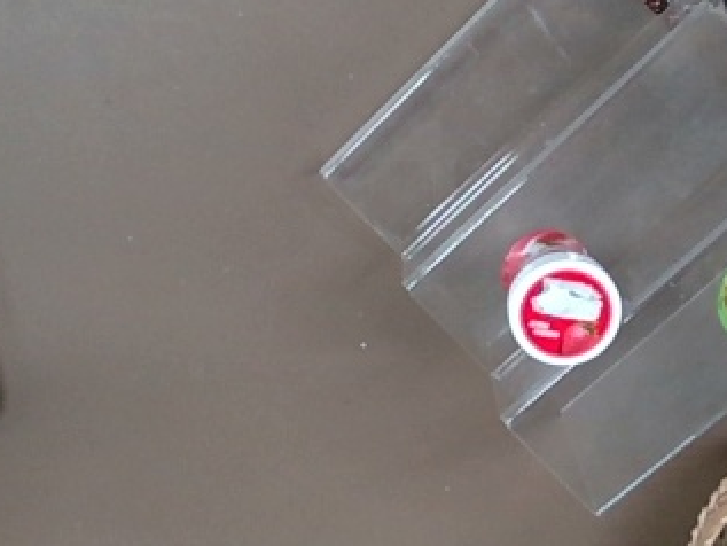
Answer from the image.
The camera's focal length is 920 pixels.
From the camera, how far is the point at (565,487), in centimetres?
about 61.7 centimetres
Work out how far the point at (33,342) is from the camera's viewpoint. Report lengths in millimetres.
about 628 millimetres
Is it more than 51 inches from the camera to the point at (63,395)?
no
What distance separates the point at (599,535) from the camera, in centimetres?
about 63.1 centimetres
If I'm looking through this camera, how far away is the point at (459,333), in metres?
about 0.581 metres
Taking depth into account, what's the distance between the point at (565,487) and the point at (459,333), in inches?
about 5.4 inches
